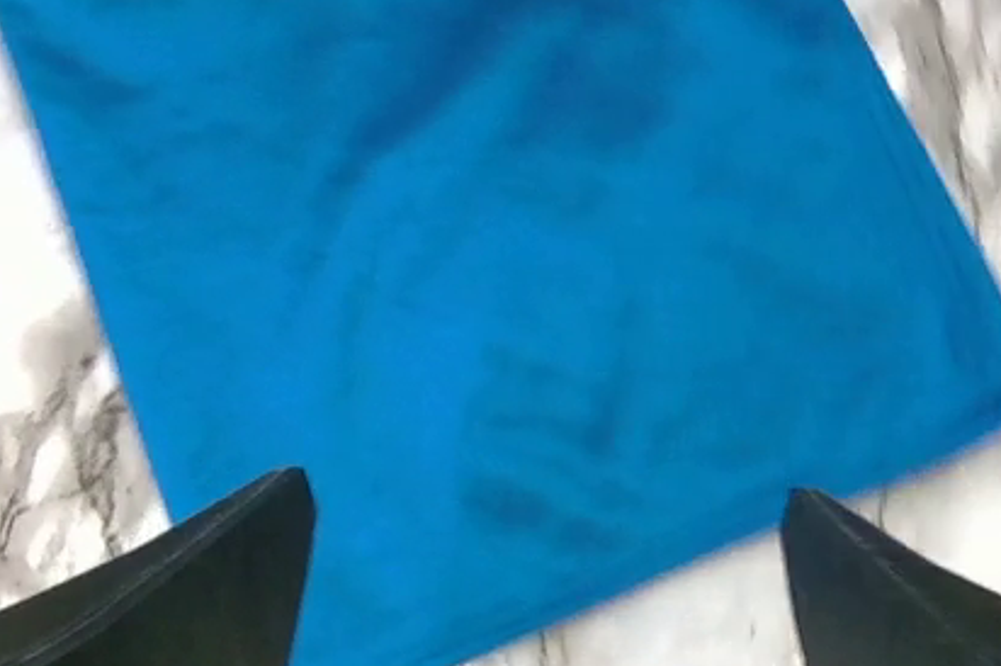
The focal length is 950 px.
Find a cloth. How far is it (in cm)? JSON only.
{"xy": [504, 193], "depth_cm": 28.2}
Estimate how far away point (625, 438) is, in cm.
27.2
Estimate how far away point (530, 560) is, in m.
0.267
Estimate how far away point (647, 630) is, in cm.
26.9
